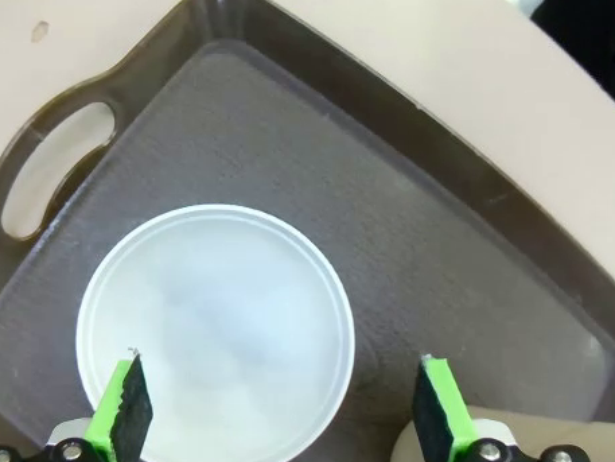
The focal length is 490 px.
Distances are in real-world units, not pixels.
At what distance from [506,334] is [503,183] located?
0.09 metres

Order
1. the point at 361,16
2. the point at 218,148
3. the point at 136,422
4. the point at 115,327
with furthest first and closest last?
the point at 361,16
the point at 218,148
the point at 115,327
the point at 136,422

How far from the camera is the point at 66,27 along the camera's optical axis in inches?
9.86

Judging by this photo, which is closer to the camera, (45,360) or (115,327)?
(115,327)

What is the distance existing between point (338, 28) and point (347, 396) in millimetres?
215

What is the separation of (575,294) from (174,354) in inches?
9.69

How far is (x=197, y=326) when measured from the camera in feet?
0.74

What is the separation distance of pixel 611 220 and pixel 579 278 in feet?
0.23

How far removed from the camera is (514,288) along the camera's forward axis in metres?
0.28

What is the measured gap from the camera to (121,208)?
0.24 meters

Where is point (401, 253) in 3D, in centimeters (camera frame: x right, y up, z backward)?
(5.2, -1.3, -26.7)

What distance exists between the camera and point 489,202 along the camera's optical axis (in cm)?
27.2

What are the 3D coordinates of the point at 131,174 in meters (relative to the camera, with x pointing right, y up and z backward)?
(-0.093, 0.030, -0.245)

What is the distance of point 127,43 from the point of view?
25.7cm

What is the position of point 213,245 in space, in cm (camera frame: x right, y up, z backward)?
(-4.1, -0.6, -21.1)

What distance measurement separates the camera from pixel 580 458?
0.281 ft

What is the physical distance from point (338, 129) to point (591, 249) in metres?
0.19

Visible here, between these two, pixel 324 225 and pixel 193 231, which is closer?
pixel 193 231

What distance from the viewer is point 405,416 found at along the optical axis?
9.99 inches

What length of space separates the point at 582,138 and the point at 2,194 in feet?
1.20

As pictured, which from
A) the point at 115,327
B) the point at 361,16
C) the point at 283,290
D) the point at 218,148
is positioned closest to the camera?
the point at 115,327

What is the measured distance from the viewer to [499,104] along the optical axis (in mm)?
300

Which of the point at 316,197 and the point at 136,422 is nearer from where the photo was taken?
the point at 136,422
